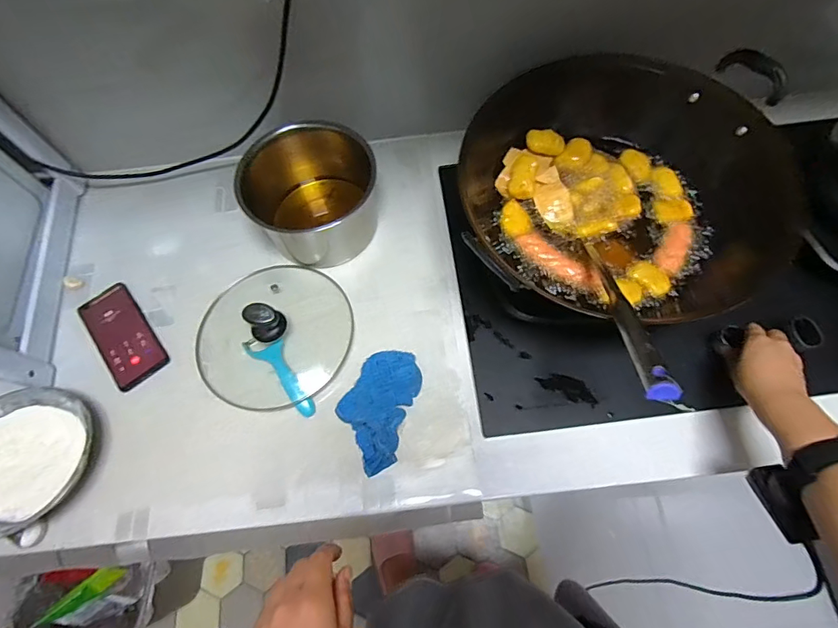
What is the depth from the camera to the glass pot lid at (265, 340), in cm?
62.1
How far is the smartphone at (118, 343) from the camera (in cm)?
65.8
